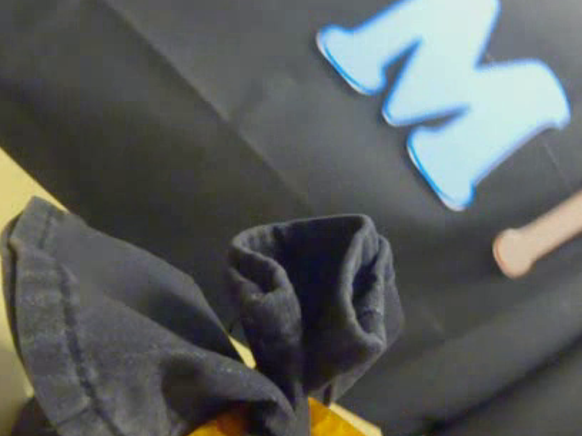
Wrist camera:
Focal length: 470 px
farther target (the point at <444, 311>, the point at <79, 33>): the point at <444, 311>
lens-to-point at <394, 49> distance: 64.8 centimetres
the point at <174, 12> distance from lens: 59.6 centimetres
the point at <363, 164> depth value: 71.1 centimetres
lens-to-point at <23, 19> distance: 57.4 centimetres
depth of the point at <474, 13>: 63.8 centimetres
